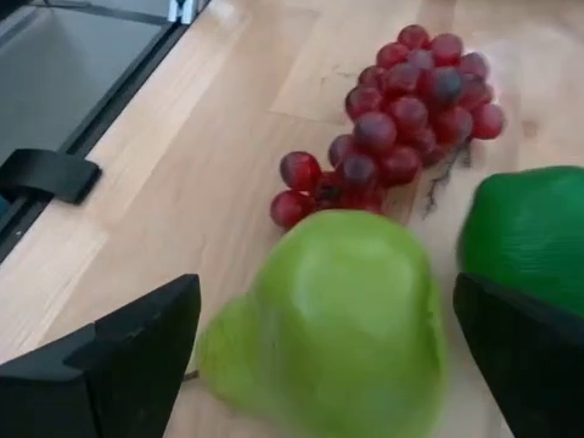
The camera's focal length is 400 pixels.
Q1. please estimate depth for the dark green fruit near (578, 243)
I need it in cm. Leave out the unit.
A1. 11.6

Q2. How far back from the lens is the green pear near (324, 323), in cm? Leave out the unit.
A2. 10.3

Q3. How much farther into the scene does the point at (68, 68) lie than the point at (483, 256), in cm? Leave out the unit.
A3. 149.0

